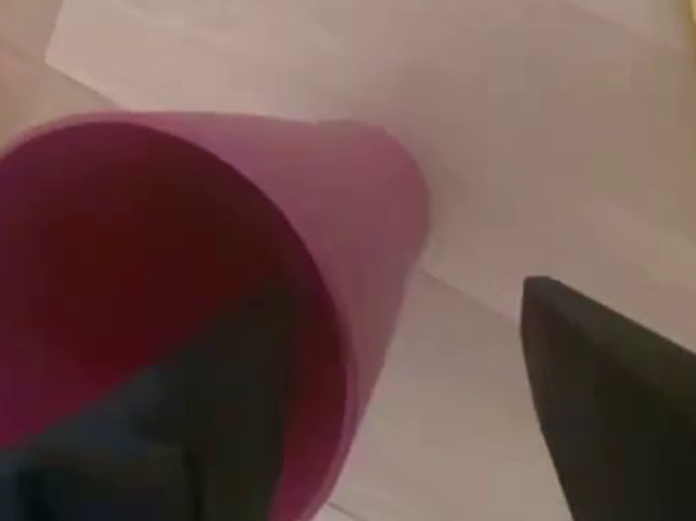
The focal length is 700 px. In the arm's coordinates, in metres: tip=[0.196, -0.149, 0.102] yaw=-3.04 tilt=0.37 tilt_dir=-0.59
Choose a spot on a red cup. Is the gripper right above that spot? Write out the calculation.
Red cup: at (135, 216)
Spot straight below the gripper: (490, 217)
Gap right in the image ~ -0.066 m
Gap up in the image ~ 0.011 m
Image right, in the arm's axes = (cos(yaw), sin(yaw)) = (cos(-3.04), sin(-3.04)) = (-0.995, -0.101)
Image up, in the arm's axes = (-sin(yaw), cos(yaw)) = (0.101, -0.995)
Move = gap right * image right + gap up * image up = -0.066 * (-0.995, -0.101) + 0.011 * (0.101, -0.995) = (0.067, -0.004) m
New position = tip + move = (0.196, -0.149) + (0.067, -0.004) = (0.263, -0.153) m
Length of the move = sqrt(0.067**2 + (-0.004)**2) = 0.067 m
Lined up (within 0.02 m)? 0.067 >= 0.02, so no
